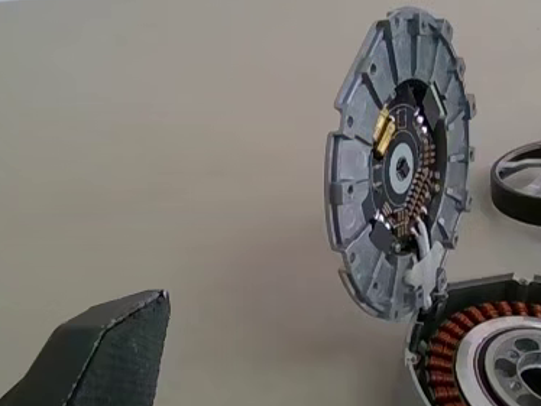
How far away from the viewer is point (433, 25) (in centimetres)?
15.5

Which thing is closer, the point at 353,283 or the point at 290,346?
the point at 353,283

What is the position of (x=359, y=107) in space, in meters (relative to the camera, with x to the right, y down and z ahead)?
(0.020, -0.021, 0.131)

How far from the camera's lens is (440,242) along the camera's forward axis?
16.7 centimetres

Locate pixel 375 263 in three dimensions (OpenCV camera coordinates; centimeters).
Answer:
(2.6, 1.5, 13.8)

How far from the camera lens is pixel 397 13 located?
0.464 feet

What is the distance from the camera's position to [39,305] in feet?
0.61

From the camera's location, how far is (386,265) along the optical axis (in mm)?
143

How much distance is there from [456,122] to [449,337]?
0.213ft

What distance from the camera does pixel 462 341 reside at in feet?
0.51

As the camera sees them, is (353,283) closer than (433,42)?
Yes

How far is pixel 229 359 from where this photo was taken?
0.17 meters

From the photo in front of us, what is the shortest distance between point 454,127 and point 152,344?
0.390 ft

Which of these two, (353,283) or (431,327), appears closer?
(353,283)

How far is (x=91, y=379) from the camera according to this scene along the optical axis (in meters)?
0.07

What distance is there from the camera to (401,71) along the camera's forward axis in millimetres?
147

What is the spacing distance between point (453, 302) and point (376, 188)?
51 mm

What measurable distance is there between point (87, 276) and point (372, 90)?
120 millimetres

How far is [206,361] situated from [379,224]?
69mm

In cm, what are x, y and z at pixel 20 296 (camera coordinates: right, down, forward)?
(-8.3, 3.1, 18.9)

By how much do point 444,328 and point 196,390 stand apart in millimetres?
75
